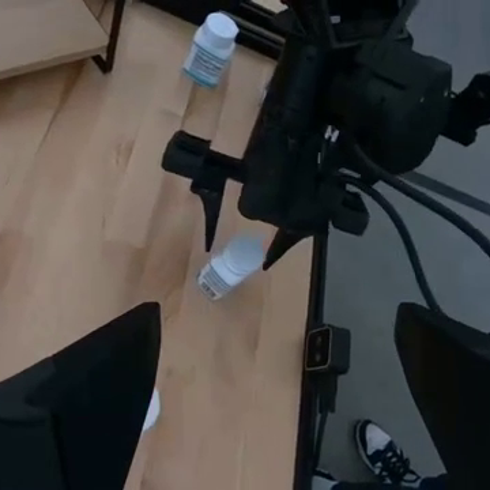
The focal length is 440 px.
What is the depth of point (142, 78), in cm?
55.7
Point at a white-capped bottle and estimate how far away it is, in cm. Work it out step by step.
Pixel: (211, 49)
Edge pixels: (193, 42), (230, 56)
Size in pixels = √((230 - 193)² + (56 - 42)²) = 40 px
True size ≈ 4.8 cm
Distance = focal length · true size / size in pixels = 440 · 4.8 / 40 = 52.8 cm
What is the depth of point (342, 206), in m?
0.354
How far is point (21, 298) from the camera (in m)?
0.409
